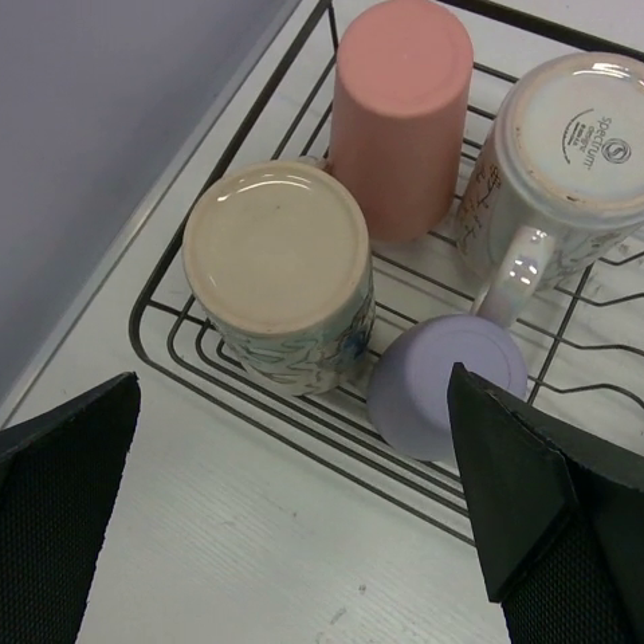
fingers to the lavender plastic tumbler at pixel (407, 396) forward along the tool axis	46 millimetres
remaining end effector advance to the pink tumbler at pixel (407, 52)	163 millimetres
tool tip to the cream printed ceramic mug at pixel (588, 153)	177 millimetres
